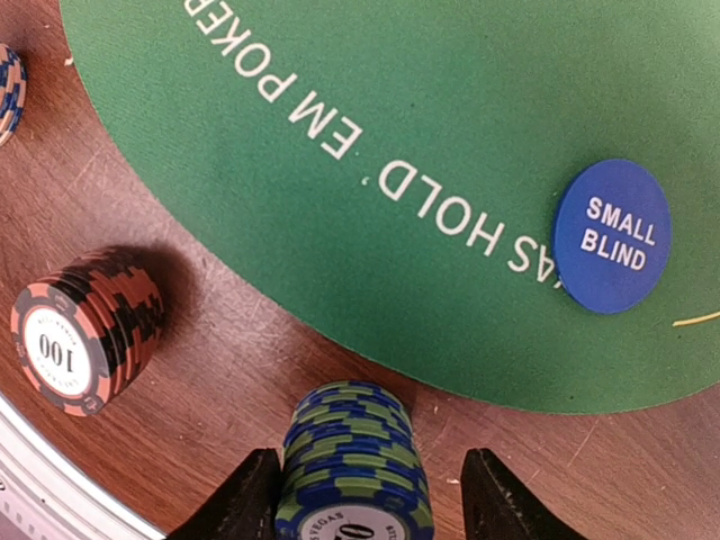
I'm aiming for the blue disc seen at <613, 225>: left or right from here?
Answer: Right.
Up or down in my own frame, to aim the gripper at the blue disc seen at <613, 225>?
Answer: Up.
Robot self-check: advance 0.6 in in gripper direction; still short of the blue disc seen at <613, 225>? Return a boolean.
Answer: True
